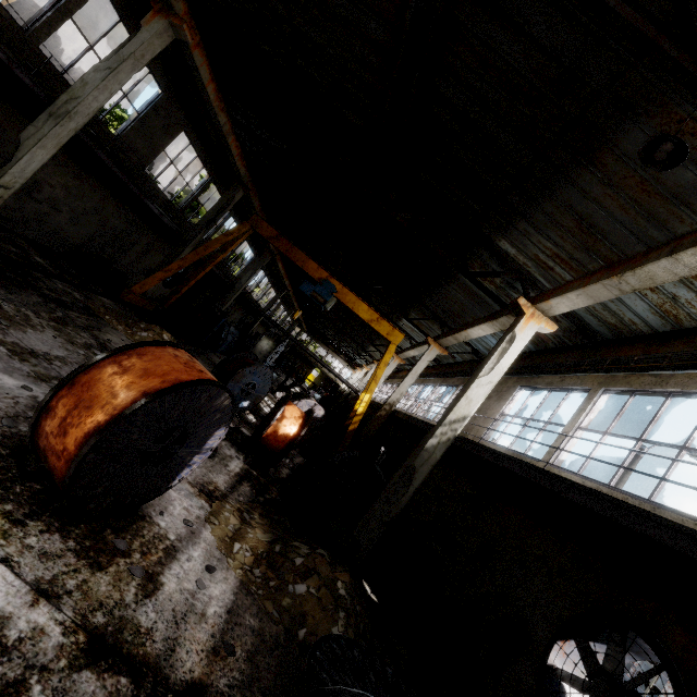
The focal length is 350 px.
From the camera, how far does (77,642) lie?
2.90 metres

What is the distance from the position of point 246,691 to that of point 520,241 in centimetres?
1102

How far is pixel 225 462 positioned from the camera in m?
8.27

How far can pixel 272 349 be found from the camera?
51.0 ft

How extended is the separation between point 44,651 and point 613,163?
1022cm

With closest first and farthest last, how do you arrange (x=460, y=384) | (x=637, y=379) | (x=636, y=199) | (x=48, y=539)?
(x=48, y=539) → (x=636, y=199) → (x=637, y=379) → (x=460, y=384)

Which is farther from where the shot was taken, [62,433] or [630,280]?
[630,280]

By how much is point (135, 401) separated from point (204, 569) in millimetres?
2653

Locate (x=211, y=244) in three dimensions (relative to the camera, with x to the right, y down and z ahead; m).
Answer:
(-6.21, -4.73, 15.84)

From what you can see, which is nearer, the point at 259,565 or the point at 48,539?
the point at 48,539

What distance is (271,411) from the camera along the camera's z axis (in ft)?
35.7

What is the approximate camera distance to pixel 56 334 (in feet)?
25.1

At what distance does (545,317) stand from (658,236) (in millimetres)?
2673

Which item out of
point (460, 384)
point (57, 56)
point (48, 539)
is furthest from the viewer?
point (57, 56)

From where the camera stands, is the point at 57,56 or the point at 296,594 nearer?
the point at 296,594

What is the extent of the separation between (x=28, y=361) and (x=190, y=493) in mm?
3590

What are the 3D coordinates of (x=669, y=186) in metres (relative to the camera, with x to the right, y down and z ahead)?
(5.79, -2.92, 6.29)

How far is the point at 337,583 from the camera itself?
561cm

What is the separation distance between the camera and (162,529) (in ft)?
15.6

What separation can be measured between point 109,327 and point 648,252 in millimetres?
13488

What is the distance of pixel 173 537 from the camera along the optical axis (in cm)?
479

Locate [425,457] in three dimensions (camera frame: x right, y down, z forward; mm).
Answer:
(1850, 2638, 8398)

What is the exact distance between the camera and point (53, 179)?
40.9ft
